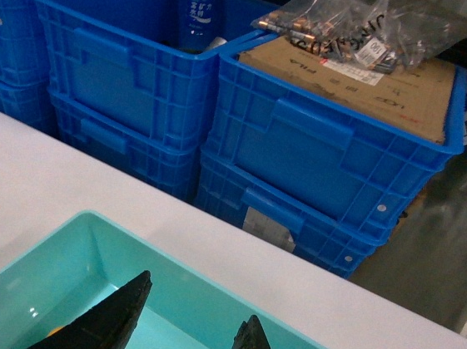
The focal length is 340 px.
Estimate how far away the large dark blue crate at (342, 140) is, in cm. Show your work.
Real span ≈ 30.5 cm
Edge pixels: (213, 118), (448, 158)
Apparent span = √((448 - 213)² + (158 - 118)²) = 238 px
Distance = focal length × real span / apparent span = 340 × 30.5 / 238 = 43.6 cm
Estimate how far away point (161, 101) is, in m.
0.500
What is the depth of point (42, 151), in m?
0.559
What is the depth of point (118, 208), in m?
0.477
